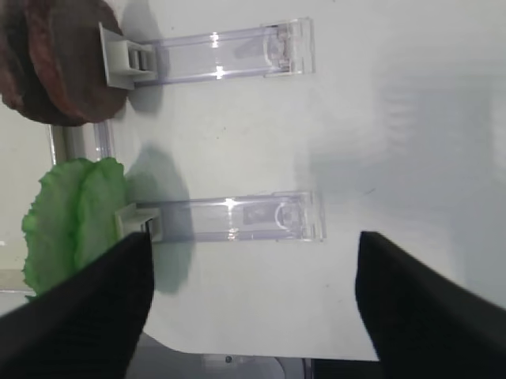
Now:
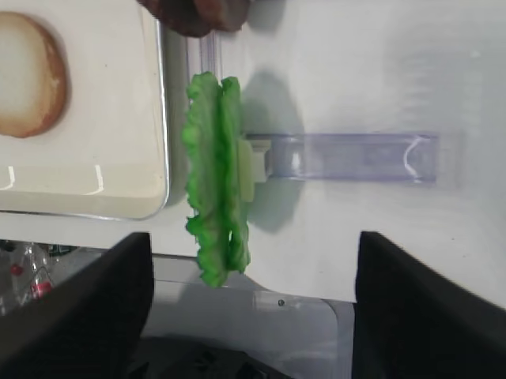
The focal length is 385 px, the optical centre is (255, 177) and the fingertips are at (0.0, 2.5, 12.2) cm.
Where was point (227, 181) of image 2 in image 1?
[75, 257]
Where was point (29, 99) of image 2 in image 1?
out of view
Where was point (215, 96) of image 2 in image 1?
[79, 180]
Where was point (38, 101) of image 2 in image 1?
out of view
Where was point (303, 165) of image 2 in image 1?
[191, 228]
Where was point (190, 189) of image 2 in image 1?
[26, 271]
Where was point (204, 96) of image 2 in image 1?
[56, 184]
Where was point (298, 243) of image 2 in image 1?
[196, 302]
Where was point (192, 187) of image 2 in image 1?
[28, 269]
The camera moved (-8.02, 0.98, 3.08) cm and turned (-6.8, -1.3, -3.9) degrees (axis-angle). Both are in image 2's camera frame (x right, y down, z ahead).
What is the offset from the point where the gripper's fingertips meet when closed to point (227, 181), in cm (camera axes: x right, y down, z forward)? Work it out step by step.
Same point in image 1: (75, 257)
Lens distortion: small
Corrected for the turn = (75, 257) rotated by (6.8, 1.3, 3.9) degrees = (85, 198)
Parallax in x = 85 - 227 = -142 px
Pixels from centre = 85 - 255 = -170 px
Depth = (focal length × move right - pixels from centre × move ahead) / parallax = (385 × (-8.02) - (-170) × 3.08) / (-142) = (-3087.7 - (-523.6)) / (-142) = -2564.1 / (-142) = 18.1 cm
Right of the camera = (x - centre x) × depth / focal length = (227 - 255) × 18.1 / 385 = -1.3 cm
Down from the camera = (y - centre y) × depth / focal length = (181 - 177) × 18.1 / 385 = 0.2 cm
Offset = (right, down, depth) - fingertips = (-1.3, 0.2, 18.1) - (0.0, 2.5, 12.2) = (-1.3, -2.3, 5.9) cm
Between the fingers? no
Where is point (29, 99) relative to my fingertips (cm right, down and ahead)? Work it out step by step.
Same point in image 1: out of view, so can't triangulate
Depth ≈ 29.3 cm
Right of the camera ≈ -17.0 cm
Down from the camera ≈ -5.9 cm
Offset = (right, down, depth) - fingertips = (-17.0, -5.9, 29.3) - (0.0, 2.5, 12.2) = (-17.0, -8.4, 17.1) cm
Between the fingers? no
